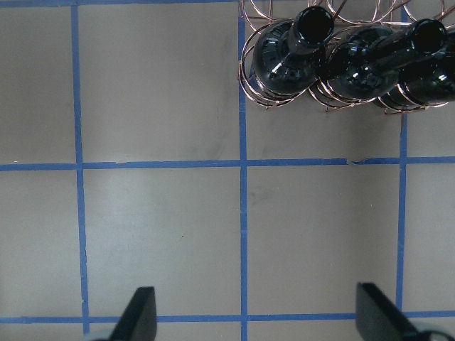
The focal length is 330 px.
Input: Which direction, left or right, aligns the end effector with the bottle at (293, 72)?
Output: right
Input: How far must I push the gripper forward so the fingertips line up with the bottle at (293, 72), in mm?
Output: 158 mm
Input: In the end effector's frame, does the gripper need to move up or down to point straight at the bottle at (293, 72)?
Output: up
